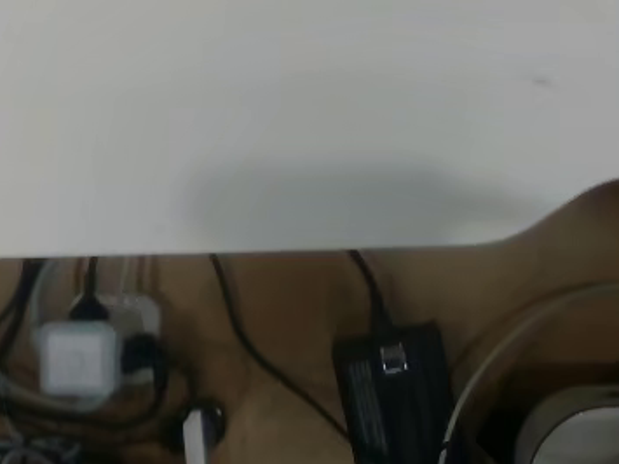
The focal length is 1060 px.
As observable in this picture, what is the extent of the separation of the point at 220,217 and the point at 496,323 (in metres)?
0.79

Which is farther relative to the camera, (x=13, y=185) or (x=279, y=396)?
(x=279, y=396)

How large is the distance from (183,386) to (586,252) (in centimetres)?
47.8

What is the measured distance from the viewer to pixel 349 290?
119.7 cm

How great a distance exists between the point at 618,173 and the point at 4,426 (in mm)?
988

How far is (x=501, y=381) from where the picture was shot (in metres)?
1.16

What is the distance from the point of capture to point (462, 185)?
410mm

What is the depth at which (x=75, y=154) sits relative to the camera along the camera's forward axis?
1.377 ft

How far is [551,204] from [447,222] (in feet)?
0.14

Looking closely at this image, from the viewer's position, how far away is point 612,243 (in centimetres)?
113.8

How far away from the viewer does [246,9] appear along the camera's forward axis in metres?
0.41

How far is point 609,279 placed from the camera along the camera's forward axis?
1143 mm

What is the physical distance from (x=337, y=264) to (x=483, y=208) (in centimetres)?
79.0

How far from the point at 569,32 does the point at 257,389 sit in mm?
868

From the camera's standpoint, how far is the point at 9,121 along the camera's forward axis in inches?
16.56

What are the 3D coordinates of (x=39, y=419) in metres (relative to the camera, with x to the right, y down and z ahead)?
(-0.305, 0.214, 1.238)

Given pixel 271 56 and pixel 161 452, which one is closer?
pixel 271 56

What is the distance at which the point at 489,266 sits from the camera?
115.1 centimetres

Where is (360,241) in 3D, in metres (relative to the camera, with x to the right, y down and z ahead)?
(0.020, 0.004, 0.415)

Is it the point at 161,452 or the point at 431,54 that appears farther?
the point at 161,452

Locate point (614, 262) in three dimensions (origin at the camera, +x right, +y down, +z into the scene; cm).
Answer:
(33.1, 3.2, 114.0)
